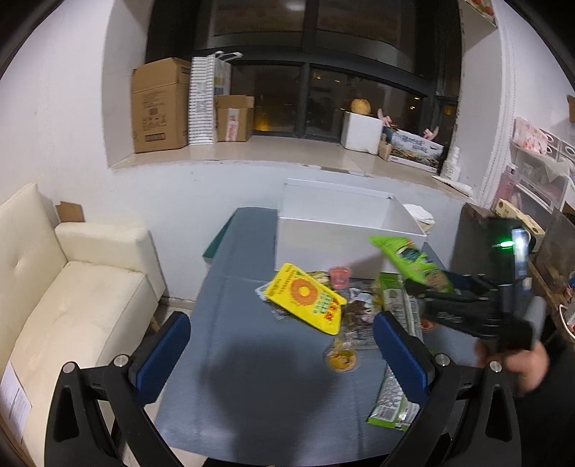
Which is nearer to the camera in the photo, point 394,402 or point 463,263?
point 394,402

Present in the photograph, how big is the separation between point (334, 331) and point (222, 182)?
53.7 centimetres

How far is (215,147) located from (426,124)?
3.754 feet

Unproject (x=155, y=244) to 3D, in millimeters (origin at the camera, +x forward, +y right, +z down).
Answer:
(794, -523, -16)

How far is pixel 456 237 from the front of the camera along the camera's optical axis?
74.6 centimetres

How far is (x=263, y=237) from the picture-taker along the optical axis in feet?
1.723

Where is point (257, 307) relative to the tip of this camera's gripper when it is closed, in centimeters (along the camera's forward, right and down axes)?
(22.6, -4.3, 6.3)

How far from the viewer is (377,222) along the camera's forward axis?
57.0cm

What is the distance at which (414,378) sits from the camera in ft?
0.210

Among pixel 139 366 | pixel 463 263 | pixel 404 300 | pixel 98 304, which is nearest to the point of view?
pixel 139 366

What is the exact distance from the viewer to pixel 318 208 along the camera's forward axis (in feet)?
1.848

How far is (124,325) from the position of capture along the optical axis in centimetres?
58.7

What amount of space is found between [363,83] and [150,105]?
1024 millimetres

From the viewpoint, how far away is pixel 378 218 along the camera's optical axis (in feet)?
1.851

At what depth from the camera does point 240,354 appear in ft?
0.933

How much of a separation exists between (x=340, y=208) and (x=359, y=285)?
0.748ft

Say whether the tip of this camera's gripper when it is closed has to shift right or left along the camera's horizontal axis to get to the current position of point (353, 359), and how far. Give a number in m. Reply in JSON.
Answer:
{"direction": "right", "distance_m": 0.096}

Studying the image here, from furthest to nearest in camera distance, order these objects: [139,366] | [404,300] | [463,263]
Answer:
[463,263] > [404,300] > [139,366]

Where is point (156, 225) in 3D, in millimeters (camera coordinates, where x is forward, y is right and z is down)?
(739, -481, -89)

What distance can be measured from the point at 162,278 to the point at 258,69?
3.734 feet

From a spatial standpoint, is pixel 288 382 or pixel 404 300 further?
pixel 404 300

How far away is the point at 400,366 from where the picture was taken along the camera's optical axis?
0.249ft

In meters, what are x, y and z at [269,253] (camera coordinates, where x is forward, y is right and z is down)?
(0.474, -0.030, 0.011)

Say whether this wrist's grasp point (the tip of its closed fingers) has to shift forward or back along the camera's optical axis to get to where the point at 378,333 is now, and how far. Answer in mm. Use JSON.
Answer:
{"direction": "back", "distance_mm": 29}

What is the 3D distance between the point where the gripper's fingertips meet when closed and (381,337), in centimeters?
6.1

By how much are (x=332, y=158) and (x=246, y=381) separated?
723 mm

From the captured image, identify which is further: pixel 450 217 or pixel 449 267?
pixel 449 267
